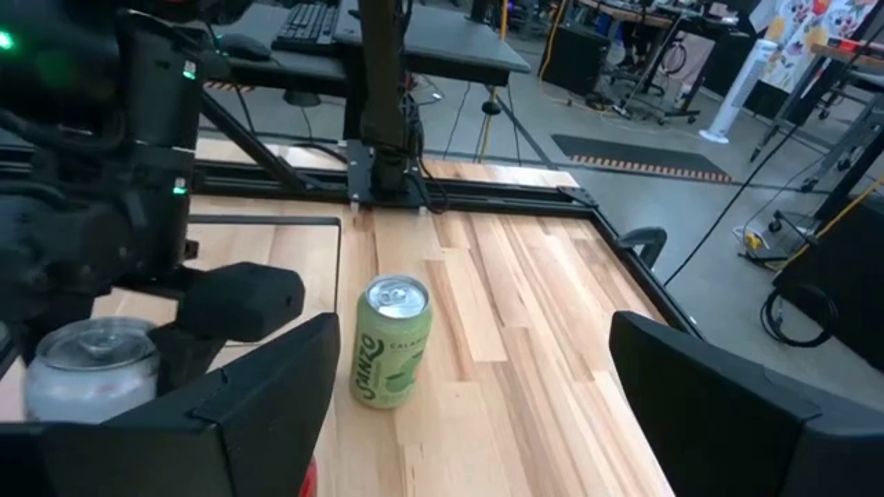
| the green can at pixel [394, 316] depth | 35.7 centimeters. |
| camera range to the white can at pixel [90, 380] | 22.2 centimeters. |
| d(the green can at pixel [394, 316], the white can at pixel [90, 380]) | 19.5 centimeters. |
| breadth of the green can at pixel [394, 316] | 5.9 centimeters. |
